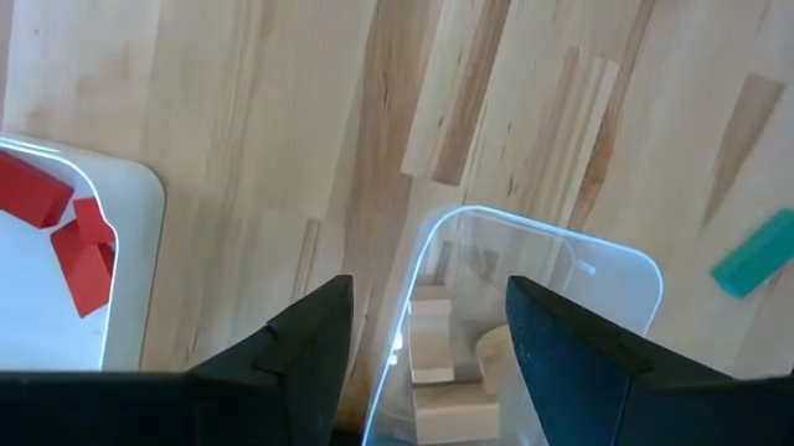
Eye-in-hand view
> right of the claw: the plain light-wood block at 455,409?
Yep.
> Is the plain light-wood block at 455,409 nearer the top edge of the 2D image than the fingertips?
Nope.
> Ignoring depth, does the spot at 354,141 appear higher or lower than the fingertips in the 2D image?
Higher.
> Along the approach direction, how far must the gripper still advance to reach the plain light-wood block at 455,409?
12.9 centimetres.
